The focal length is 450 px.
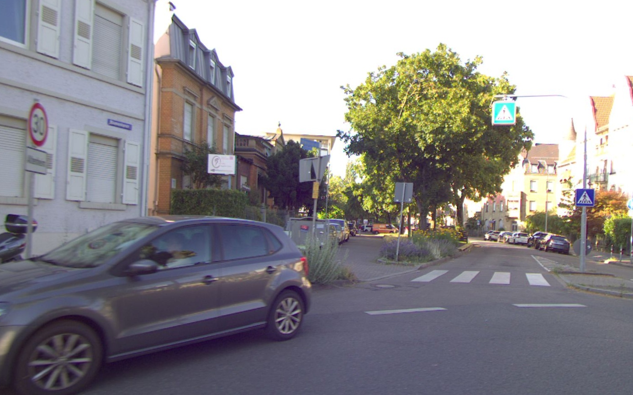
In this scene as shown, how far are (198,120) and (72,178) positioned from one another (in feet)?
37.4

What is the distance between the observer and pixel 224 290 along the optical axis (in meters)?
4.75

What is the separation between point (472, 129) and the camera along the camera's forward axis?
23076 mm

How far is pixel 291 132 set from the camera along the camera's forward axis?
259 feet

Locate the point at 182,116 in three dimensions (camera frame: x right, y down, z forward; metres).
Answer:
(-6.42, -3.70, 22.25)

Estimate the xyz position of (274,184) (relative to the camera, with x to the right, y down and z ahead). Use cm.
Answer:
(-298, -90, 3249)

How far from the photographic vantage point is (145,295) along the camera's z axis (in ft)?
13.5

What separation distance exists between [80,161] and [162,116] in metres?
8.08

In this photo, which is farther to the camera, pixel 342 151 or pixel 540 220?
pixel 540 220

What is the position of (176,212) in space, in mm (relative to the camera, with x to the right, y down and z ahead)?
(-5934, 630, 19470)

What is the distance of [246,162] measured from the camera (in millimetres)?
30559

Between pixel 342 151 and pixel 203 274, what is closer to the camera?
pixel 203 274

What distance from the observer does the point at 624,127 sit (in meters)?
47.0

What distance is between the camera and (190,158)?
2072 cm

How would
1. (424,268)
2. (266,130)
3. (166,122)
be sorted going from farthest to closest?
(266,130), (166,122), (424,268)

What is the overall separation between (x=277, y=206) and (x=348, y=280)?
83.9 ft

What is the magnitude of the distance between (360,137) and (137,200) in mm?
14505

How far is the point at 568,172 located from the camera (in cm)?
6023

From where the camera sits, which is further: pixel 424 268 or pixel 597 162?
pixel 597 162

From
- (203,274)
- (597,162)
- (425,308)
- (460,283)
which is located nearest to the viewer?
(203,274)

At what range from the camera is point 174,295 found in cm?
433

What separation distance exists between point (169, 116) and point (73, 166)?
8358 mm

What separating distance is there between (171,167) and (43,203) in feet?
28.9
